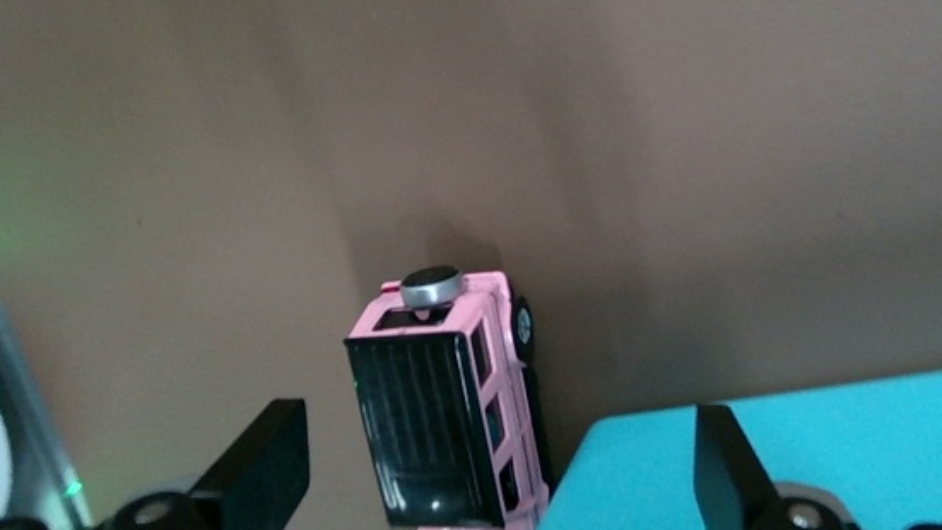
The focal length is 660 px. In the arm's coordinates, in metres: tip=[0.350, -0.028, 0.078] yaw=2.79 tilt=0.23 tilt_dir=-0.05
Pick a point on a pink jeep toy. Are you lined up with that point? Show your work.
Pink jeep toy: pixel (448, 412)
Where the gripper would land: (565, 306)
Error right in the image ≈ -0.025 m
Error up in the image ≈ -0.014 m
Image right, in the arm's axes = (cos(yaw), sin(yaw)) = (cos(2.79), sin(2.79)) = (-0.939, 0.344)
Image up, in the arm's axes = (-sin(yaw), cos(yaw)) = (-0.344, -0.939)
Move = error right · image right + error up · image up = -0.025 · (-0.939, 0.344) + (-0.014) · (-0.344, -0.939) = (0.028, 0.005) m
Target = tip + move = (0.350, -0.028) + (0.028, 0.005) = (0.378, -0.023) m
Distance to move = √(0.028² + 0.005²) = 0.028 m
Lined up (within 0.02 m)? 0.028 ≥ 0.02, so no
